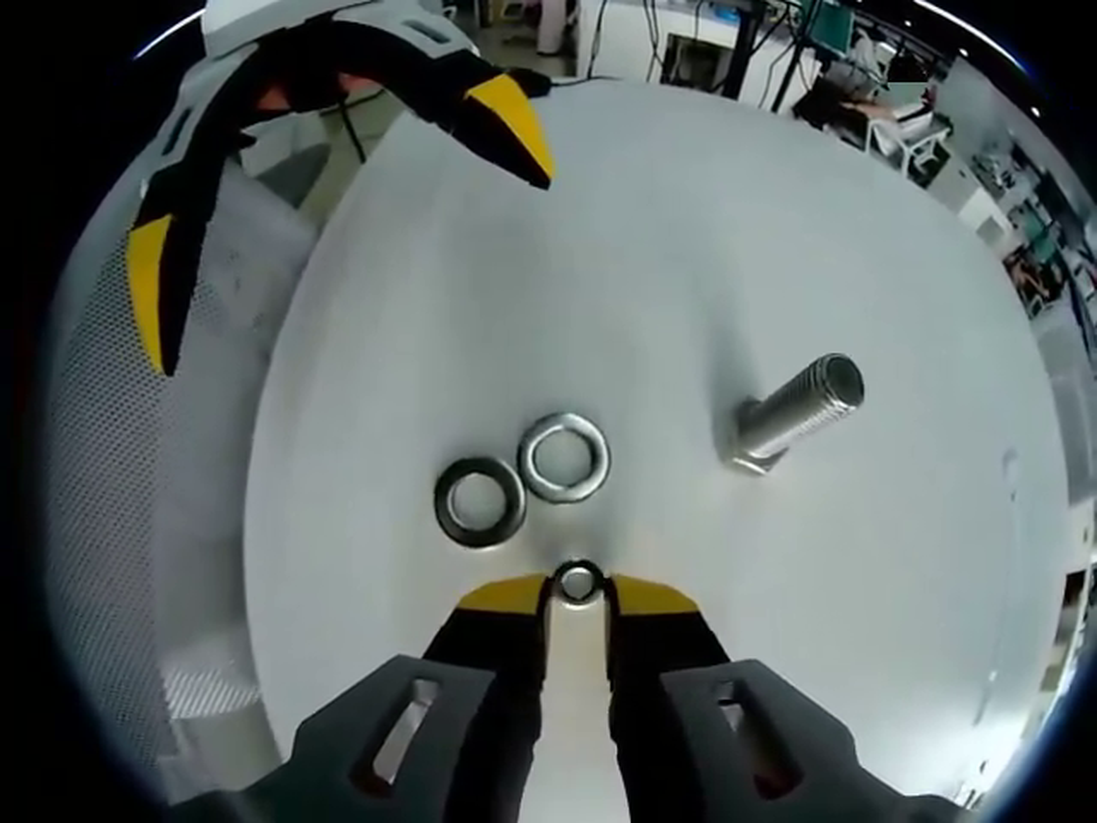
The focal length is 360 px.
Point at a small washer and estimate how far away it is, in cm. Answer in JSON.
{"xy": [473, 539], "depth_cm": 12.8}
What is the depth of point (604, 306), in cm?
16.1
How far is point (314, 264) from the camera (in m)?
0.174
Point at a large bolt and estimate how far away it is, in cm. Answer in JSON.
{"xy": [825, 393], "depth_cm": 8.0}
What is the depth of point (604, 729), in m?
0.104
